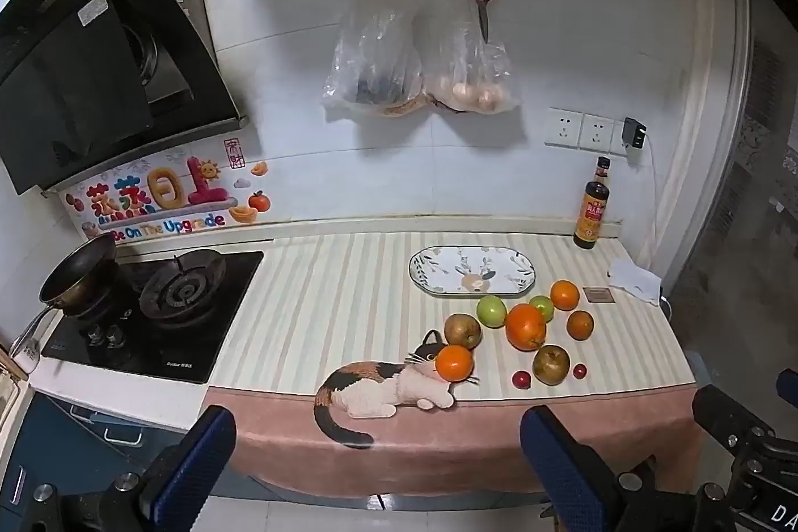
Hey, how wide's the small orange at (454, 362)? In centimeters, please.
Approx. 6.4cm
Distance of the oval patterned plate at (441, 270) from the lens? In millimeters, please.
Approx. 750mm
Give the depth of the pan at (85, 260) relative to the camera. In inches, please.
Approx. 31.9in
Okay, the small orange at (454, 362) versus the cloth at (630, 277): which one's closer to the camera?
The small orange
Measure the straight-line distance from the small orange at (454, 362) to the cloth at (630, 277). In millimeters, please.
Approx. 517mm
